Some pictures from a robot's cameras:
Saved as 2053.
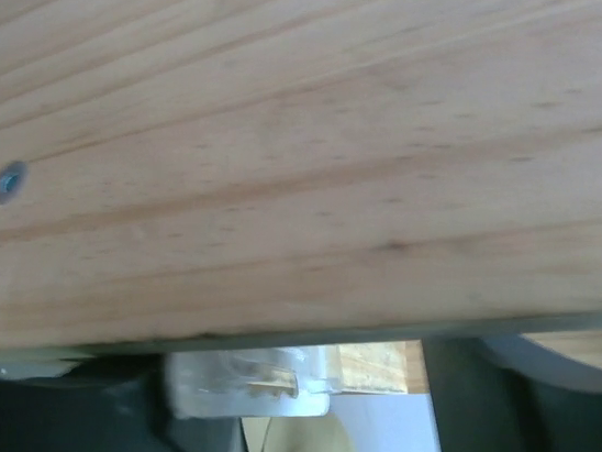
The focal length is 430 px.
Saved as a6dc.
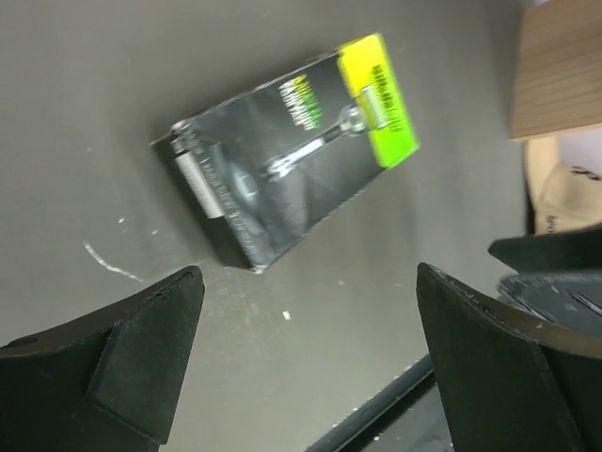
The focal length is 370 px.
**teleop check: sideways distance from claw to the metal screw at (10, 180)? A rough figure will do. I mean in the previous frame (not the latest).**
0.07 m to the left

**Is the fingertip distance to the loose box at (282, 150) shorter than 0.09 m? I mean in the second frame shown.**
No

